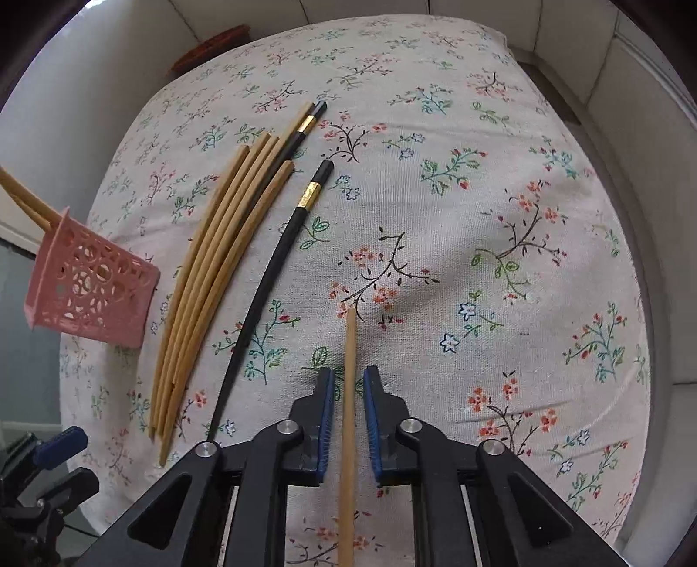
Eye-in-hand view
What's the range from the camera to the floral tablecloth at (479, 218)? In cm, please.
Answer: Around 13.0cm.
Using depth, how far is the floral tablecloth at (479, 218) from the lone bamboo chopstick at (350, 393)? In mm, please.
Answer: Around 114mm.
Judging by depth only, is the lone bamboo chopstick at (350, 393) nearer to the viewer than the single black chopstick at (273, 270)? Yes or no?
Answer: Yes.
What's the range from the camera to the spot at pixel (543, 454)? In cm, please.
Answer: Around 9.6cm.
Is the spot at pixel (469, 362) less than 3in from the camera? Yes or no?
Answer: No.
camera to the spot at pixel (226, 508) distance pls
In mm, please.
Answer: Around 57mm.
